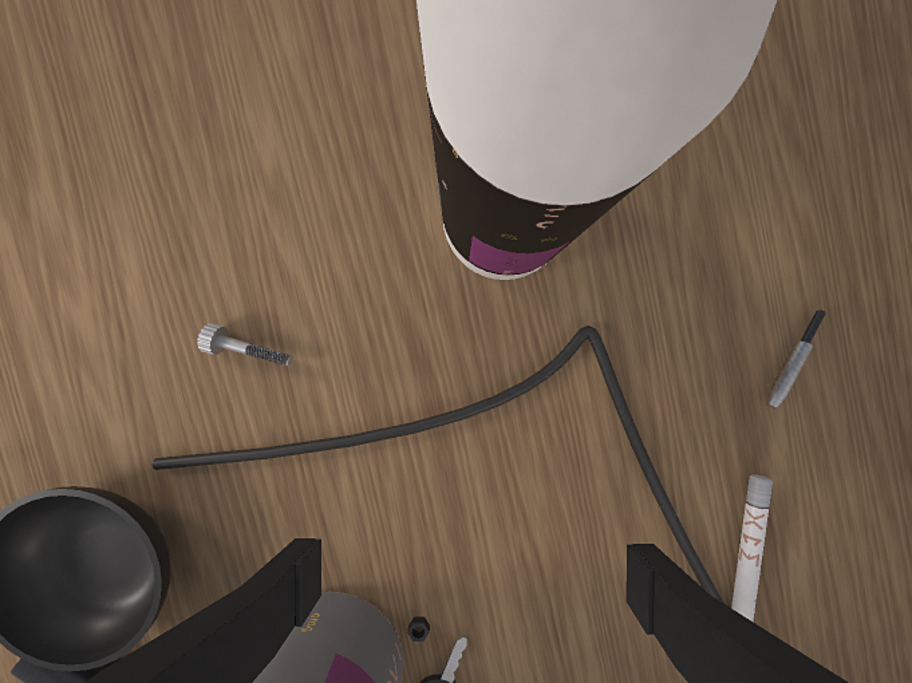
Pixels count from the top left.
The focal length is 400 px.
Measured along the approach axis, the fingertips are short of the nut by 65 millimetres.
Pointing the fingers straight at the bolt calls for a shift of 118 millimetres left and 82 millimetres up.
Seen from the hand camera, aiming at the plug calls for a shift up.
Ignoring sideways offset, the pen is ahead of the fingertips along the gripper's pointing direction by 64 millimetres.
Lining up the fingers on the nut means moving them 28 millimetres left and 68 millimetres down.
